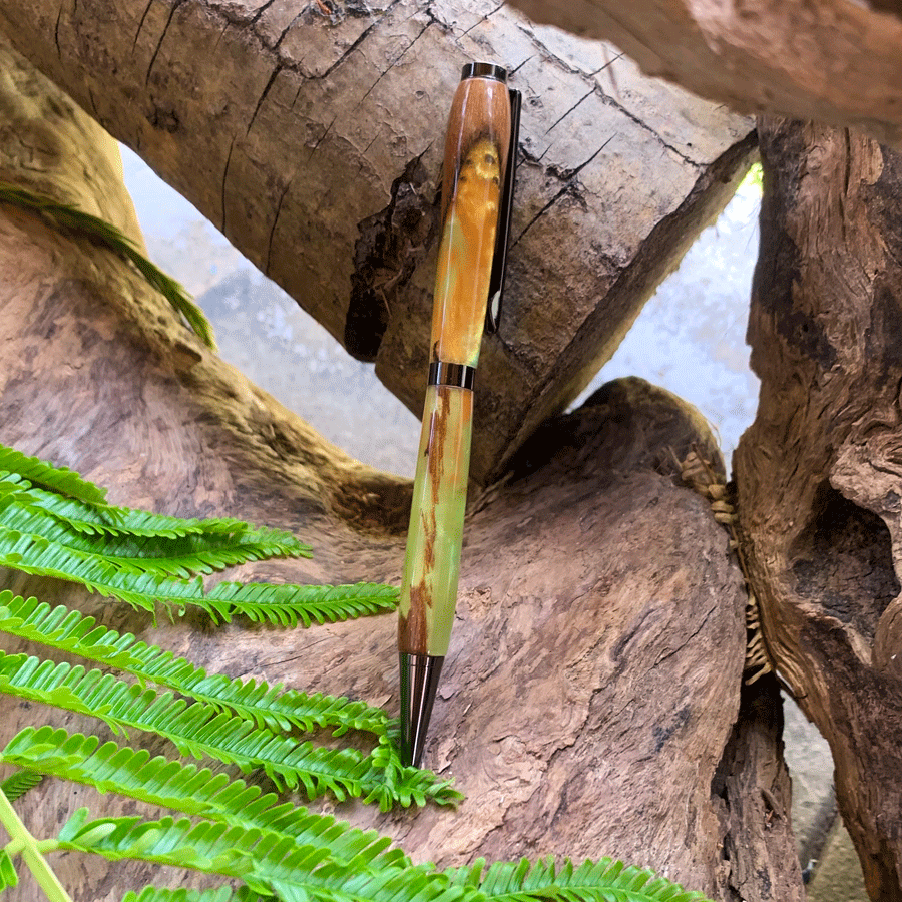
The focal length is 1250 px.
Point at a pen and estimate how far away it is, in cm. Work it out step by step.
Pixel: (453, 379)
Opposite edges: (408, 760), (488, 63)
Size in pixels = √((488 − 408)² + (760 − 63)²) = 702 px
Physical size ≈ 12.9 cm
Distance = focal length × physical size ÷ size in pixels = 1250 × 12.9 ÷ 702 = 23.0 cm
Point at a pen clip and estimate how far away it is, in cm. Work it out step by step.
Pixel: (503, 220)
Opposite edges: (491, 331), (519, 92)
Size in pixels = √((519 − 491)² + (331 − 92)²) = 241 px
Physical size ≈ 4.7 cm
Distance = focal length × physical size ÷ size in pixels = 1250 × 4.7 ÷ 241 = 24.4 cm
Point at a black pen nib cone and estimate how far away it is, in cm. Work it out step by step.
Pixel: (417, 702)
Opposite edges: (410, 764), (422, 654)
Size in pixels = √((422 − 410)² + (764 − 654)²) = 111 px
Physical size ≈ 1.9 cm
Distance = focal length × physical size ÷ size in pixels = 1250 × 1.9 ÷ 111 = 21.4 cm
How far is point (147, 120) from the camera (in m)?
0.269
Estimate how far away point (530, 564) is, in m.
0.248
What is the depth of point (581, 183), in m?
0.247
